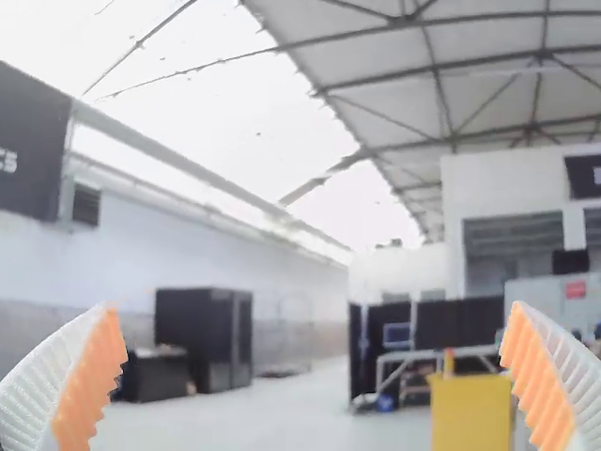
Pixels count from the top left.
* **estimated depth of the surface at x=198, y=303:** 339.9 cm
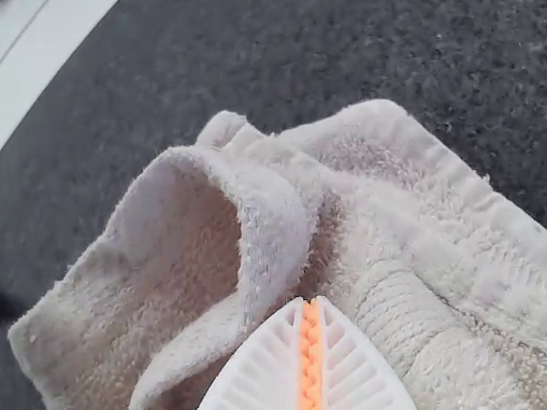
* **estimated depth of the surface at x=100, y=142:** 30.3 cm
